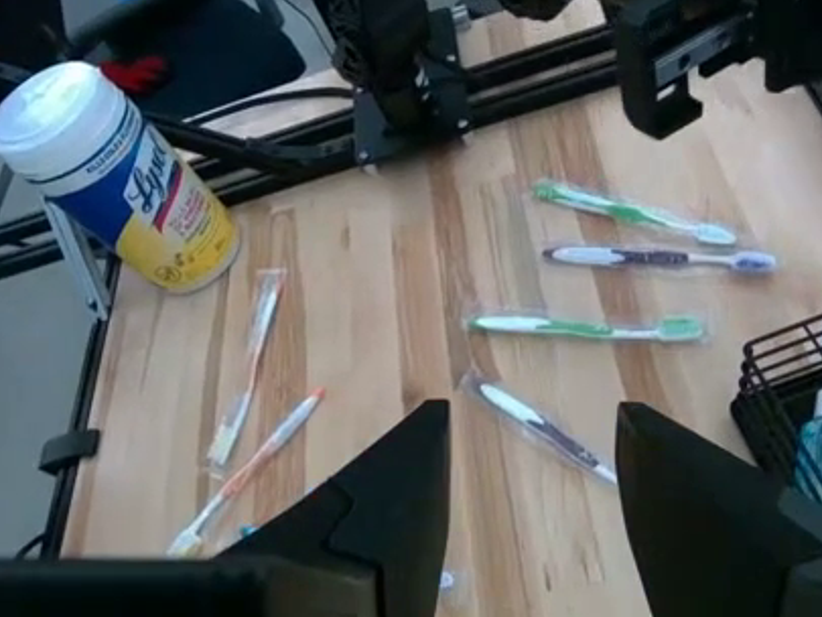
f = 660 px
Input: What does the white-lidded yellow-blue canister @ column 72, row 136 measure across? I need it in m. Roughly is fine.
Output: 0.10
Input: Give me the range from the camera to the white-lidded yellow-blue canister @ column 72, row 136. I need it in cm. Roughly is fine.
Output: 52
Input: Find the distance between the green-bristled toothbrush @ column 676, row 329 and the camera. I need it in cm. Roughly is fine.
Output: 51
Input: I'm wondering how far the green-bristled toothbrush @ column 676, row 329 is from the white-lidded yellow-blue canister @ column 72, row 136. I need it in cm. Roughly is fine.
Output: 50
